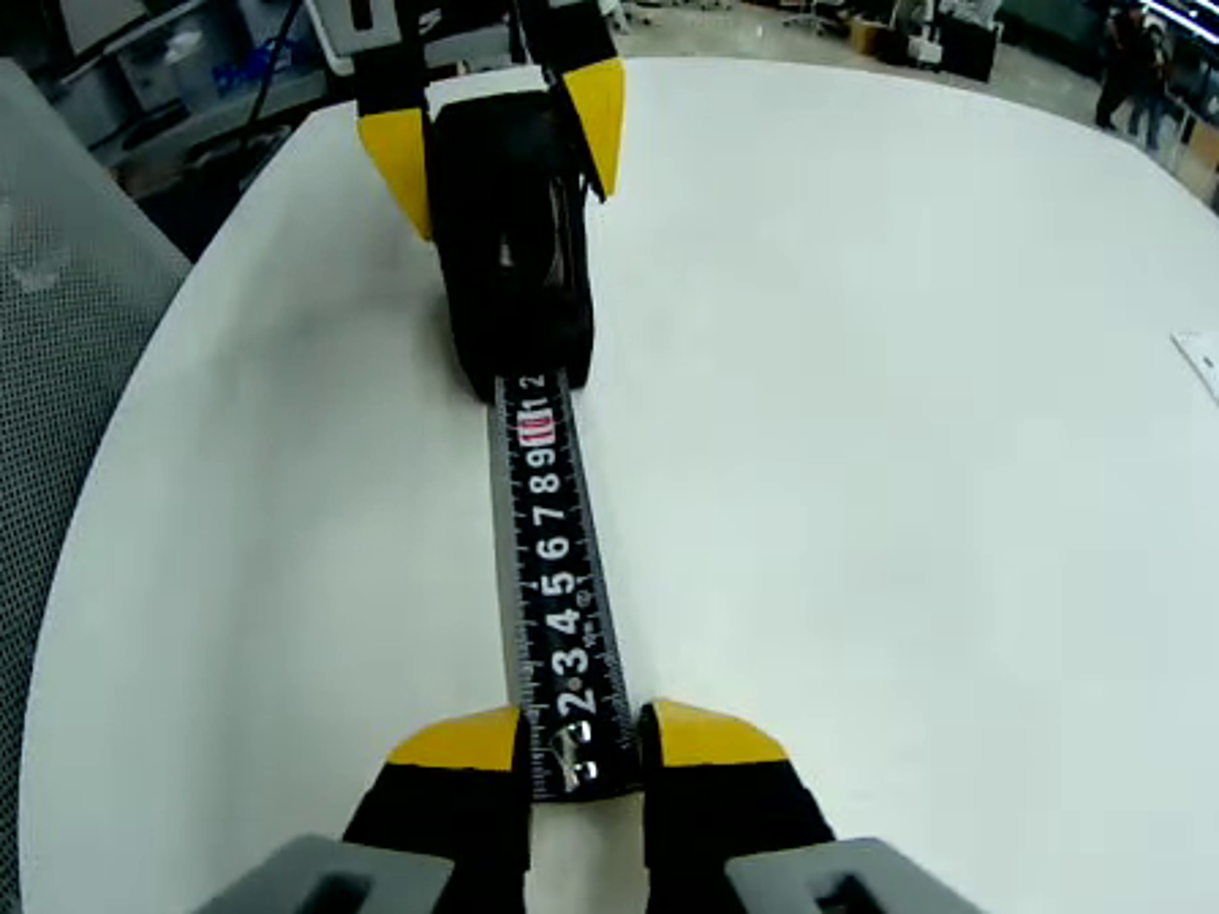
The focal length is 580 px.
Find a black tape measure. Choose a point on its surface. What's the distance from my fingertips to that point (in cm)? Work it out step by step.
Where the fingertips would meet: at (609, 703), depth ≈ 12.5 cm
Black tape measure: at (578, 711), depth ≈ 11.6 cm
Ahead = object depth - fingertip depth = 11.6 - 12.5 = -0.9 cm
Right of the fingertips ≈ -0.7 cm
Down from the fingertips ≈ -0.2 cm
Straight-line distance = √(ahead² + right² + down²) = √((-0.9)² + (-0.7)² + (-0.2)²) = 1.2 cm
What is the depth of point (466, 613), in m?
0.144
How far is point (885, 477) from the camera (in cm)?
16.5
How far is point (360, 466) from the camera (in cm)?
17.5
